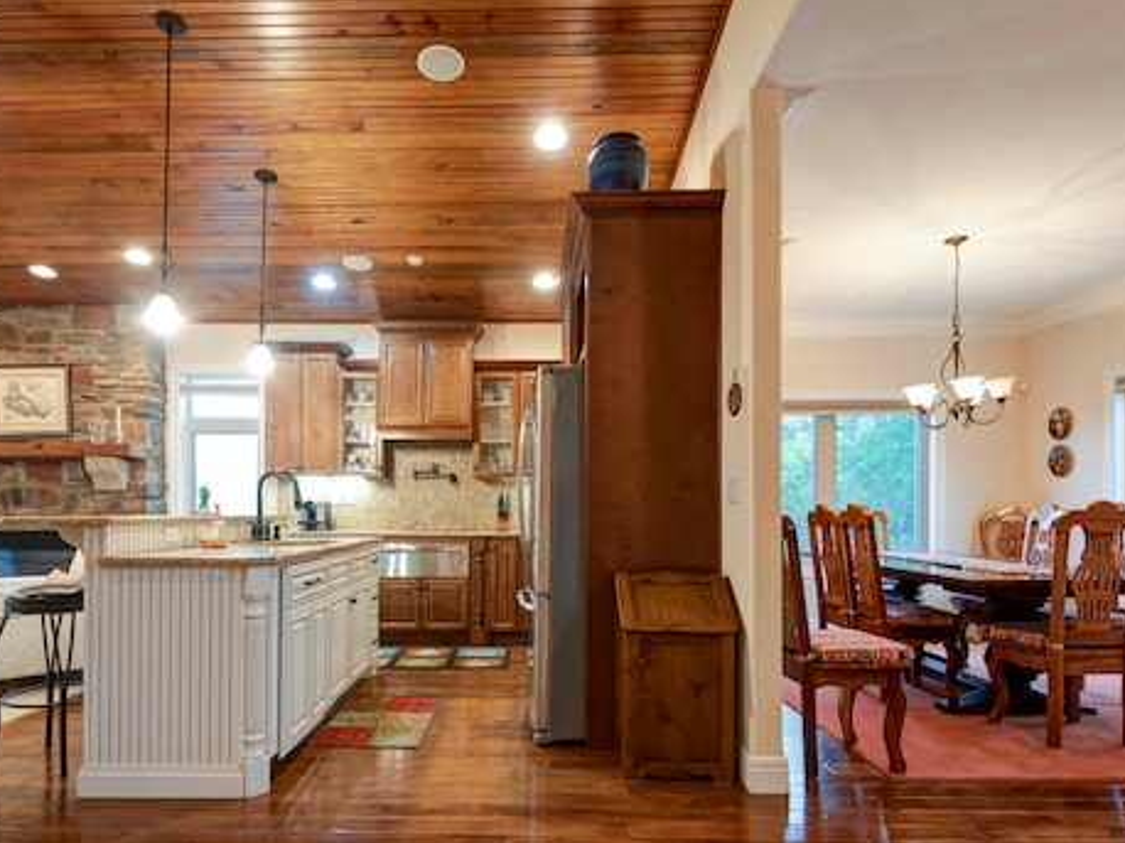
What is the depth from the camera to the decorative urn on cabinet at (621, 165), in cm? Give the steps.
Edge pixels: (587, 162), (648, 162)
Actual size parallel to the image plane: about 27.5 cm
Size in the image = 648 - 587 = 61 px
Focal length: about 720 px
Distance from the camera = focal length * actual size / size in the image = 720 * 27.5 / 61 = 324.6 cm
